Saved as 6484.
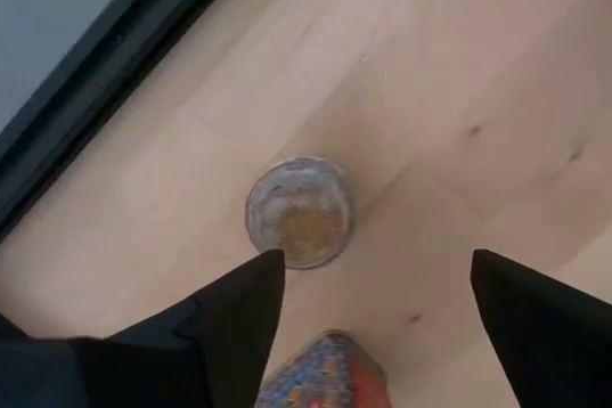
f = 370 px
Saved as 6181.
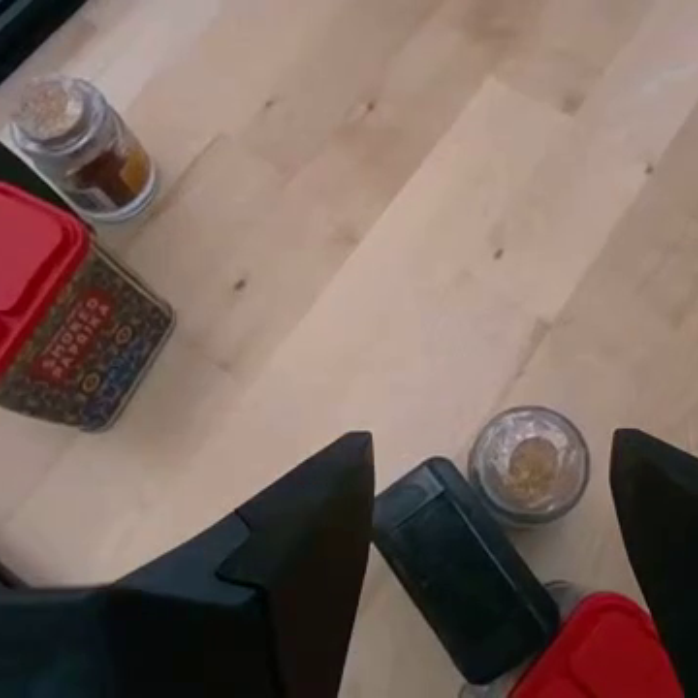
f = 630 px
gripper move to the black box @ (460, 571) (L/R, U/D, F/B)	Left 0 centimetres / down 6 centimetres / forward 4 centimetres
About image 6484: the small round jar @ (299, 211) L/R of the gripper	Left
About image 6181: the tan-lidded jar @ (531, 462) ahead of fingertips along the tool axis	8 centimetres
